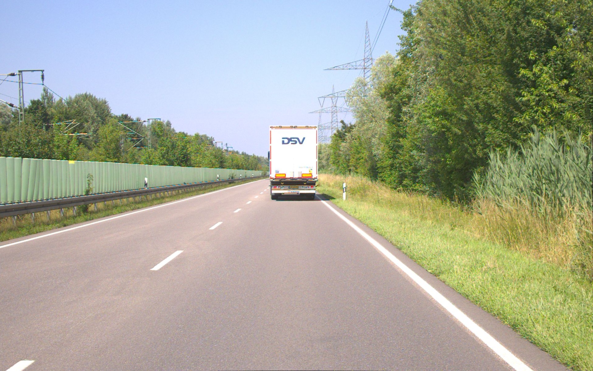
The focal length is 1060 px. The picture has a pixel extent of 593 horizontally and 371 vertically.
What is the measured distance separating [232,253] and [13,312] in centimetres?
800

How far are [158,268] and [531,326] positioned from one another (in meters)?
7.72

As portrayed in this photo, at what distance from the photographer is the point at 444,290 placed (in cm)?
1317

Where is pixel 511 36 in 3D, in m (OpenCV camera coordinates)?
(6.37, -4.24, 31.09)

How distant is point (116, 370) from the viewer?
810cm

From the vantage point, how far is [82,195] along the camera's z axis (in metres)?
34.1

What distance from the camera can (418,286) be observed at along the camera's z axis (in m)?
13.7

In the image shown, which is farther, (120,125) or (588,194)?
(120,125)

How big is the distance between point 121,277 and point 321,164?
40.4 meters

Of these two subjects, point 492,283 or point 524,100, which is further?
point 524,100

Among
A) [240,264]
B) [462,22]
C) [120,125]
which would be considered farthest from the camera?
[120,125]

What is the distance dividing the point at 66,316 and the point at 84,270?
5105 mm

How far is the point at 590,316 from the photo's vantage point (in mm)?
9811

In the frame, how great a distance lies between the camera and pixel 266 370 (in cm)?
807

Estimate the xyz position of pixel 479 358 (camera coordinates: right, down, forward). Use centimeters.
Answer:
(149, 141, 849)

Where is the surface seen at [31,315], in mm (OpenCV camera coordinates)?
(-2767, 1397, 11135)

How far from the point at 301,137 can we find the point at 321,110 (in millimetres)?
1757

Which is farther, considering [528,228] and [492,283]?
[528,228]

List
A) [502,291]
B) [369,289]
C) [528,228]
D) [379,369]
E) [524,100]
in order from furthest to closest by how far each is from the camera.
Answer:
[524,100] → [528,228] → [369,289] → [502,291] → [379,369]

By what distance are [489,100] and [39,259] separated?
21.0 m

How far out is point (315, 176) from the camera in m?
55.3

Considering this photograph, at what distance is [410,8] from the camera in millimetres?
50140

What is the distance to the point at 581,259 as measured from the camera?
49.7ft
